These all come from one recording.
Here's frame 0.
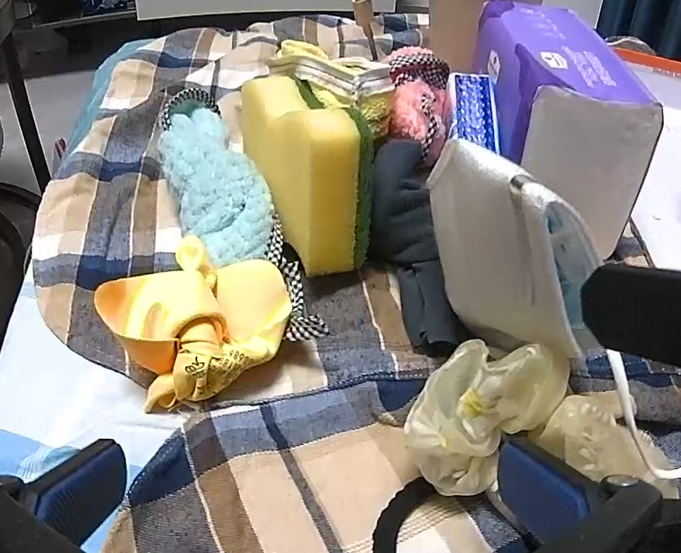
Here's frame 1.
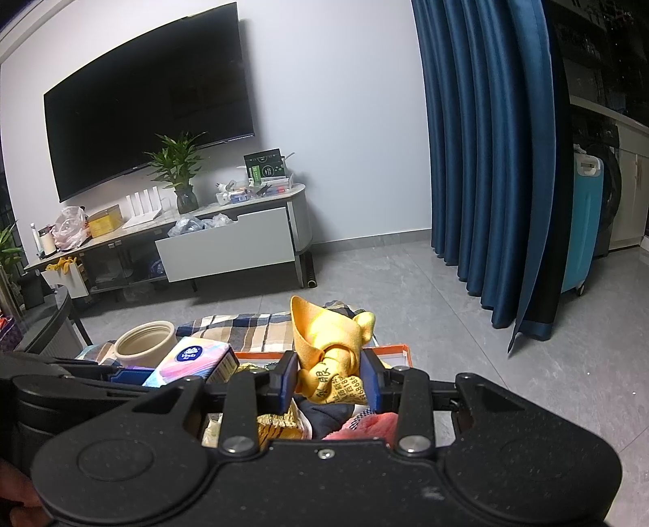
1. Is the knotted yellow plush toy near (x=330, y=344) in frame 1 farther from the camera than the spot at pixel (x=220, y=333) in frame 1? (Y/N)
N
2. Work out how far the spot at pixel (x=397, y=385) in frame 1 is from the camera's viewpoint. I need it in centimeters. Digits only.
9.9
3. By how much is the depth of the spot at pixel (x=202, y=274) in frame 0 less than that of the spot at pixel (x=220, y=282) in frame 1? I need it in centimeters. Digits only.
139.6
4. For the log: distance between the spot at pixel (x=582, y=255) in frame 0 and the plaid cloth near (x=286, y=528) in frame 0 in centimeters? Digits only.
13.0
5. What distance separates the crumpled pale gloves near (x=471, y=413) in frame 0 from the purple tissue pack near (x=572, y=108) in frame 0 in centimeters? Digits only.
15.7
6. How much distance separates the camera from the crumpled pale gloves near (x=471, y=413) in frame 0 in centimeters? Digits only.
16.4
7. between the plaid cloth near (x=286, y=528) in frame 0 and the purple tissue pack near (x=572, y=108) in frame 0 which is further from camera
purple tissue pack
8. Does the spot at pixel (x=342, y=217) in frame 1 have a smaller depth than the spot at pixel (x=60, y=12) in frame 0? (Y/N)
N
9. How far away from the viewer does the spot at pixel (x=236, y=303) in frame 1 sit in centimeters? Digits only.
141.4
